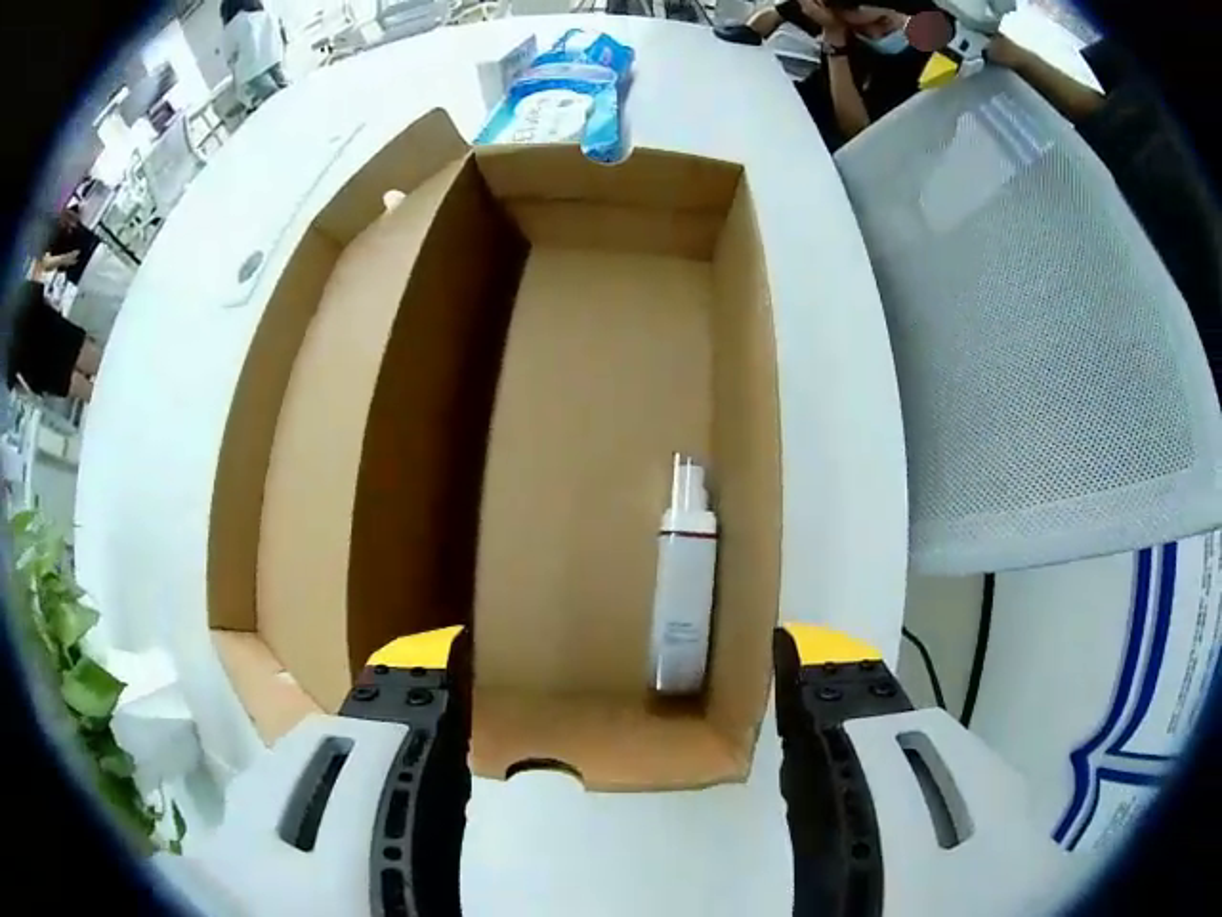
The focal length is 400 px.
* **depth order the slim white bottle vs the brown cardboard shoe box - farther:** The brown cardboard shoe box.
* **required jaw opening for the slim white bottle:** 2.7 cm.
